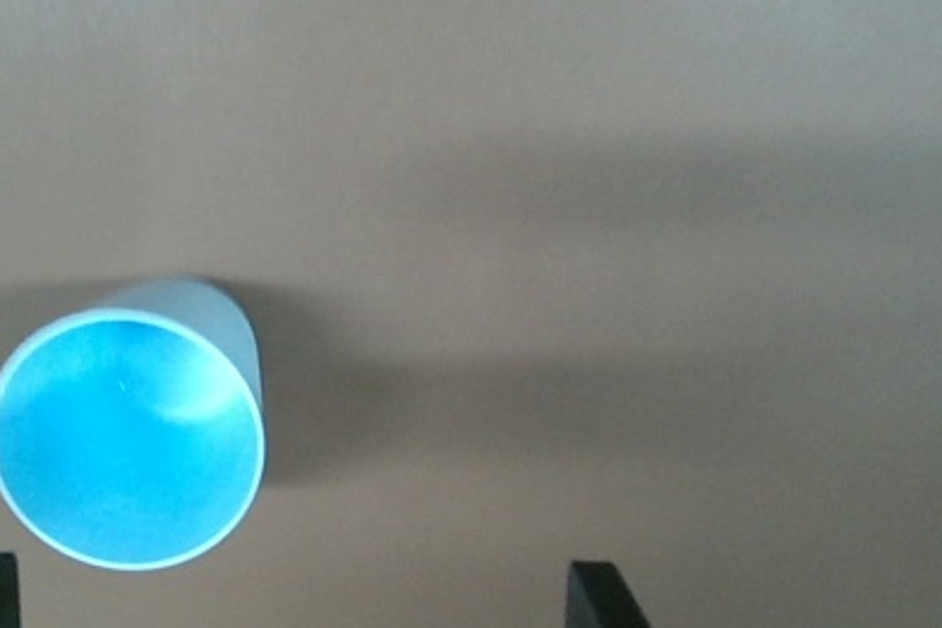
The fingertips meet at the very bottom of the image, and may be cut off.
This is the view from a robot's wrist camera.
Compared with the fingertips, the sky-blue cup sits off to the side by 7.1 cm to the left.
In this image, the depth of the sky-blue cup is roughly 32.7 cm.
